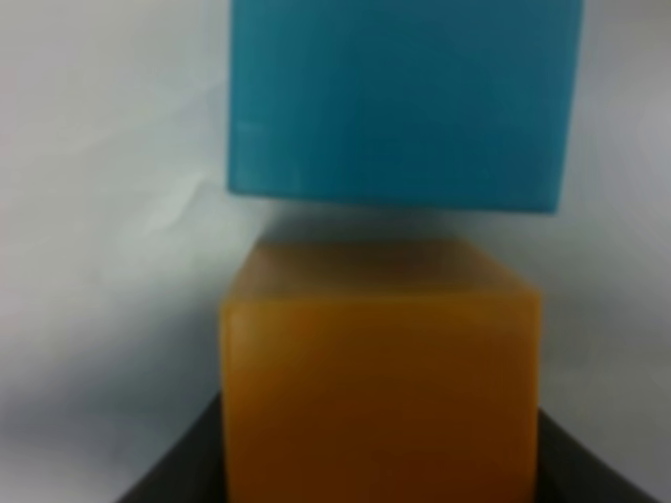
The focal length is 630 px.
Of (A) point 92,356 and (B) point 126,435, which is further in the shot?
(A) point 92,356

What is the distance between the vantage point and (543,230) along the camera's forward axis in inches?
5.10

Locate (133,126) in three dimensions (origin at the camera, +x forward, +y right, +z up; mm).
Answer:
(122, -38, 25)

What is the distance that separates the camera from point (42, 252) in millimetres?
125

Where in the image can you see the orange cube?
[382,367]

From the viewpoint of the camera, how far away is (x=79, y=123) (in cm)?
12.2

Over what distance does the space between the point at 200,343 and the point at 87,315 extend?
23 millimetres

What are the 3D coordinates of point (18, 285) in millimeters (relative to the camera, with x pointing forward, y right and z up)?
(126, -62, -6)

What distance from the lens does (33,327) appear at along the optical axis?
0.420 ft

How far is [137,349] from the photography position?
131mm

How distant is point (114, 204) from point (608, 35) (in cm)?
10.1

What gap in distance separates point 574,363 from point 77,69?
0.12 metres

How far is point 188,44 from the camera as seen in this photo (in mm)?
120

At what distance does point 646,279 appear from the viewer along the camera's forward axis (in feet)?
0.43

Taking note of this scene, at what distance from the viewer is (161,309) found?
0.425 ft

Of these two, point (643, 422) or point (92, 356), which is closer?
point (643, 422)

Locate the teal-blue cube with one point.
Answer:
(404, 99)

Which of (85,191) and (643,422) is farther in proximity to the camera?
(85,191)
